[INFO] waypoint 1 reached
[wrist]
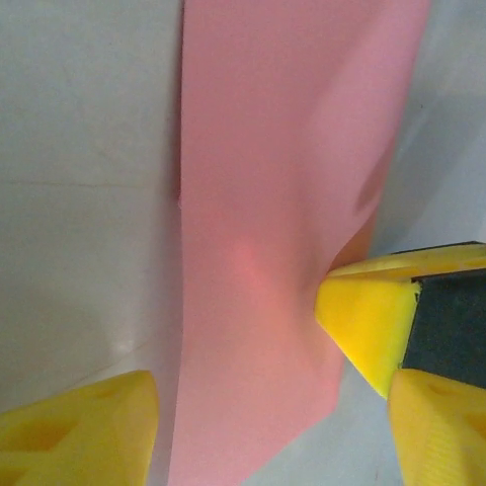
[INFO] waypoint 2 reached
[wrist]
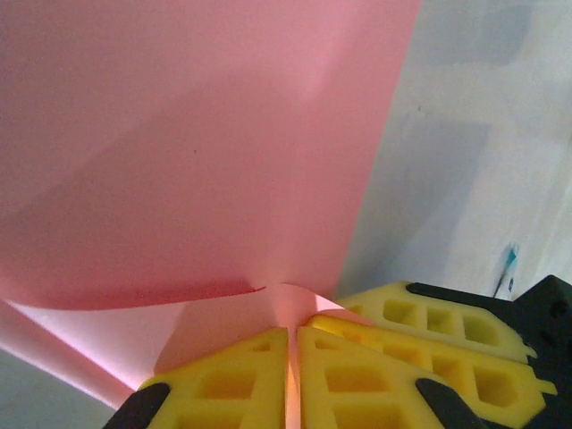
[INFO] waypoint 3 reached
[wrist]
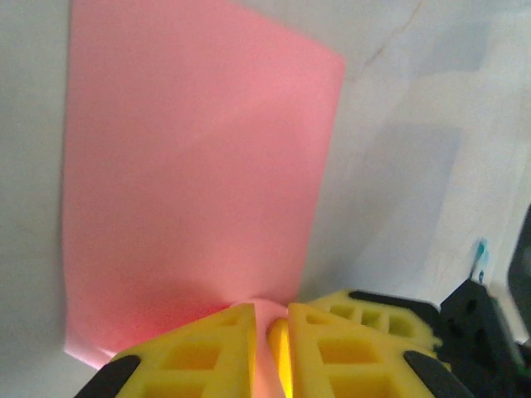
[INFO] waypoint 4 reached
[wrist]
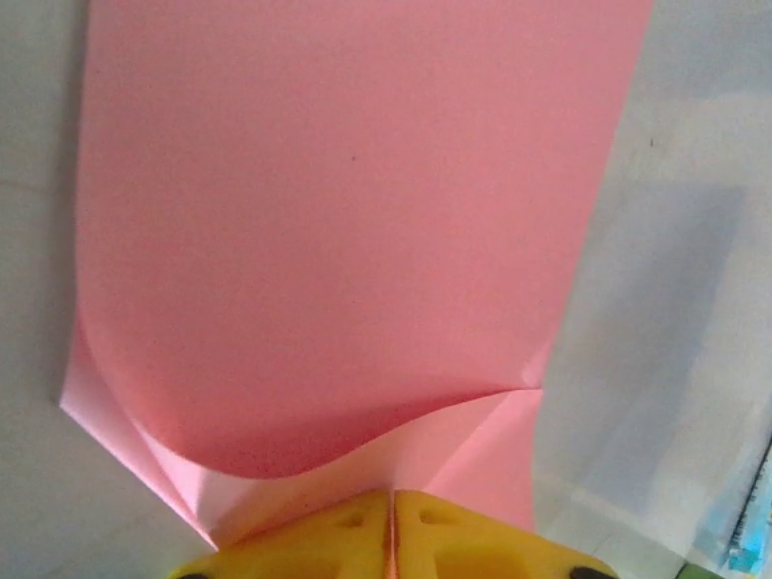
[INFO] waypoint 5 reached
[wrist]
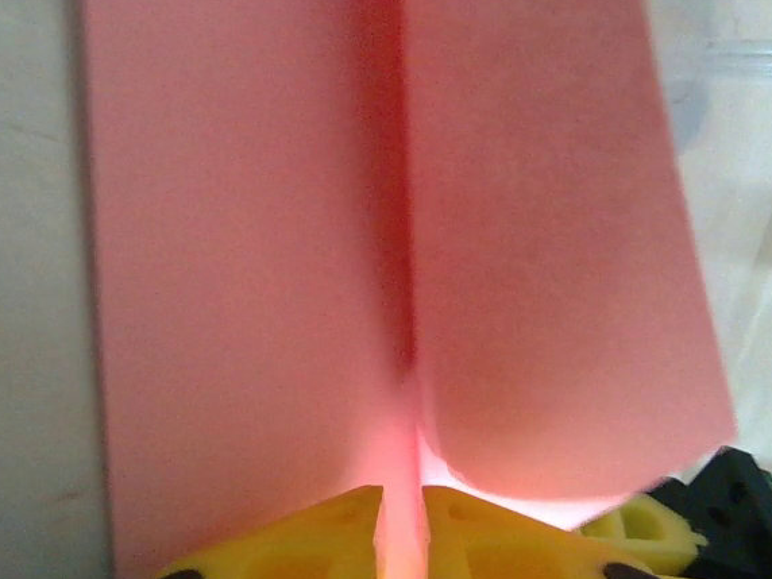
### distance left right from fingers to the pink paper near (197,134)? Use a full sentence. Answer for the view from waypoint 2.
The side offset from the fingertips to the pink paper near (197,134) works out to 1.9cm left.

